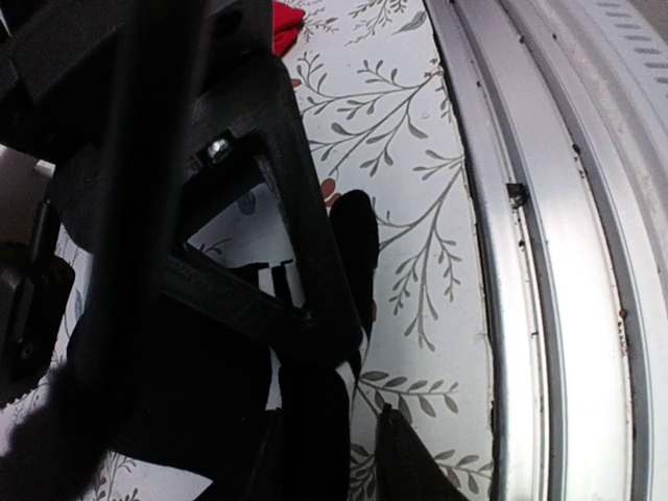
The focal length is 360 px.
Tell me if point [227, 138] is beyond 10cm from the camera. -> No.
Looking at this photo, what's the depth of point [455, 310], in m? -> Point [455, 310] sits about 0.104m away.
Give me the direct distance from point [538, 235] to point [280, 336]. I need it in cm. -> 8.7cm
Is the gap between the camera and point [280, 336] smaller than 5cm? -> No.
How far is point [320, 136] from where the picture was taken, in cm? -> Point [320, 136] sits about 15.2cm away.
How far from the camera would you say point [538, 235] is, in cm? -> It's roughly 10.3cm from the lens.
